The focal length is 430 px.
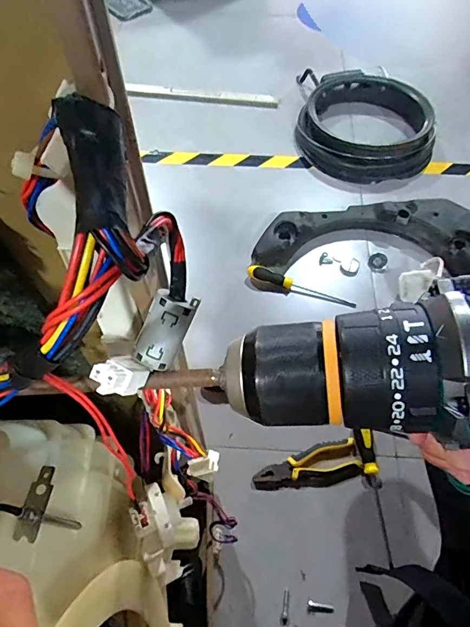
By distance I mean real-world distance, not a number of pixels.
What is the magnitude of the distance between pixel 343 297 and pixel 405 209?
0.271 m

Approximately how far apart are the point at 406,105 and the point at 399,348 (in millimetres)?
1287

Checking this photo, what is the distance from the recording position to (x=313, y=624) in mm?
645

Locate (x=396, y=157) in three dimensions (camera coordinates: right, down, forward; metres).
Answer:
(0.409, -0.397, 1.083)

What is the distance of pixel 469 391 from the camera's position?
13.9 cm

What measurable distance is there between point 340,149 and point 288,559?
927mm

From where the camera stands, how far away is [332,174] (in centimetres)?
112.8

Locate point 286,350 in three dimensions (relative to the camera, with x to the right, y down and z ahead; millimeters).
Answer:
(21, 15, 173)

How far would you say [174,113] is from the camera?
1267 millimetres

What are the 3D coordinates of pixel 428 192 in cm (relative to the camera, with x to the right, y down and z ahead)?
(49.7, -31.2, 109.8)

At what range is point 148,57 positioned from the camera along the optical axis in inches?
55.03

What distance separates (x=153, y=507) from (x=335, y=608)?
0.528 m

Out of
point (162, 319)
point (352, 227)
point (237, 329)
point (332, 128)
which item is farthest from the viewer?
point (332, 128)

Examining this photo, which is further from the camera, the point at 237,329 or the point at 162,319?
the point at 237,329

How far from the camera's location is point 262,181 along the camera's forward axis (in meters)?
1.117

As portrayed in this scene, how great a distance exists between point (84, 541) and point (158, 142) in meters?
1.313

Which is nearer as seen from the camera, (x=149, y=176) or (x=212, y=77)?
(x=149, y=176)

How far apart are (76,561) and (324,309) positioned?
77.6cm

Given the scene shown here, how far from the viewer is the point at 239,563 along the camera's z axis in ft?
2.251

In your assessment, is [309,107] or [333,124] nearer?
[309,107]

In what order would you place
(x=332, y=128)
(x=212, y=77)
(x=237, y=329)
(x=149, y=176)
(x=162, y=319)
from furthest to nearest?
(x=212, y=77) > (x=332, y=128) > (x=149, y=176) > (x=237, y=329) > (x=162, y=319)

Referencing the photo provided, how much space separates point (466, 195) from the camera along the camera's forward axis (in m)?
1.105

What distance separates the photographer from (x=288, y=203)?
112.0 centimetres
